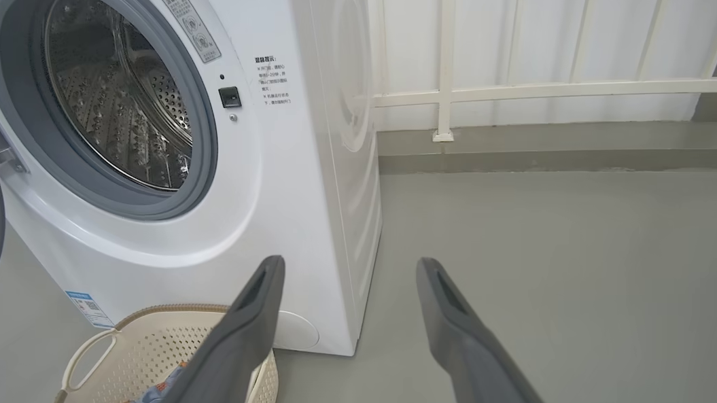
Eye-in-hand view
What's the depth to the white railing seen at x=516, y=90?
41.5 inches
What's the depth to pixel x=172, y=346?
22.3 inches
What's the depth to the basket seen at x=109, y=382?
18.9 inches
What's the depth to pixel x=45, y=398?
21.4 inches
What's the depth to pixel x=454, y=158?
43.0 inches
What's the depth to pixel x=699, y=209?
31.7 inches
